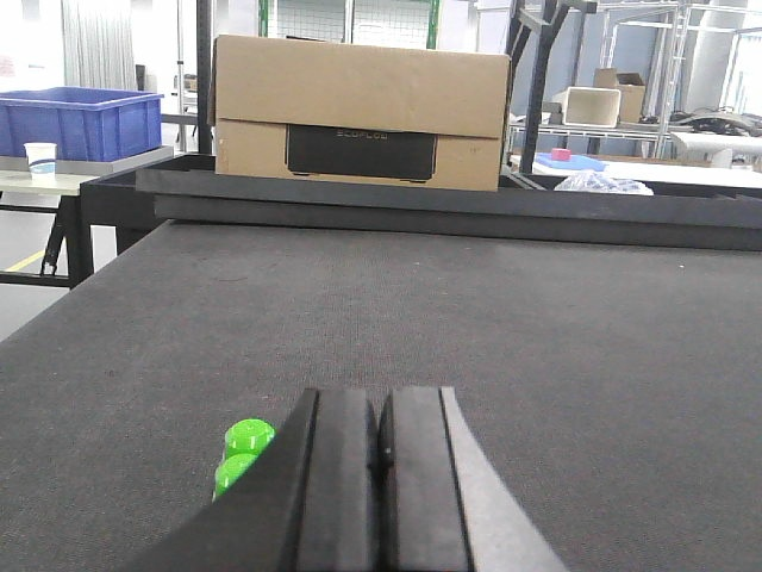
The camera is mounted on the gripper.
Input: Give your best guess for how wide the large cardboard box at (357, 113) is. Report lengths in millimetres. A rough figure will do.
Output: 206 millimeters.
Input: Before I go further, how long is the large cardboard box at (357, 113), in millimetres? A rough figure will do.
Output: 453 millimeters.
Input: How far away from the viewer does the bright green studded block at (242, 447) sit, in millimetres? A rough figure will do.
Output: 318 millimeters.
